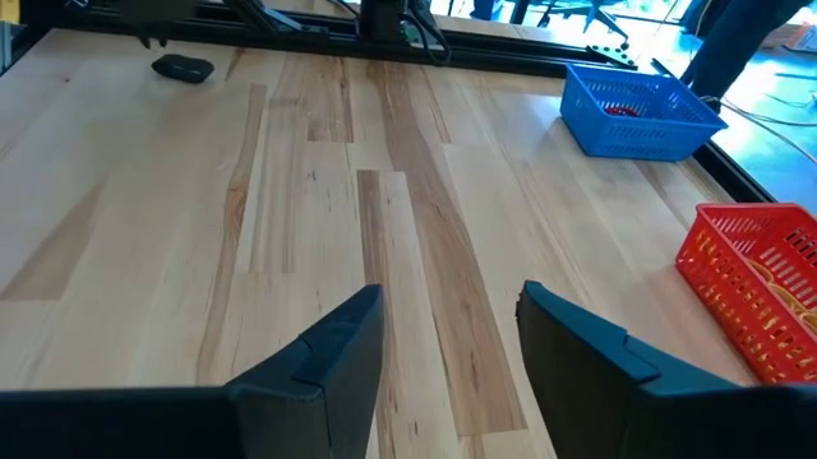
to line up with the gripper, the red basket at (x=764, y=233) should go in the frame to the left.
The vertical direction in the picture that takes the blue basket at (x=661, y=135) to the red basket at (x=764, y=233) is down.
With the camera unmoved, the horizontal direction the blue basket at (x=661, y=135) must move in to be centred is left.
